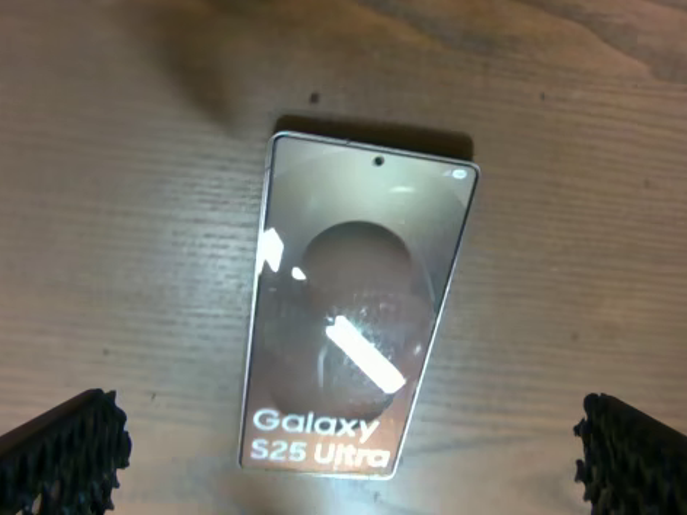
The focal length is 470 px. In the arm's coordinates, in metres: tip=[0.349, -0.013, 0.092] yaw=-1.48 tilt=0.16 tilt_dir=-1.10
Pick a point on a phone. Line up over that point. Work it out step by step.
Phone: at (366, 204)
Going straight down, the gripper lands at: (323, 247)
Gap right in the picture: about 0.017 m
Gap up in the picture: about 0.017 m
Picture right, in the arm's axes = (cos(yaw), sin(yaw)) = (cos(-1.48), sin(-1.48)) = (0.091, -0.996)
Picture up, in the arm's axes = (-sin(yaw), cos(yaw)) = (0.996, 0.091)
Move = gap right * picture right + gap up * picture up = 0.017 * (0.091, -0.996) + 0.017 * (0.996, 0.091) = (0.018, -0.015) m
New position = tip + move = (0.349, -0.013) + (0.018, -0.015) = (0.367, -0.028) m
Distance to move = sqrt(0.018^2 + (-0.015)^2) = 0.023 m
Lined up to begin with (within 0.02 m)? 0.023 >= 0.02, so no
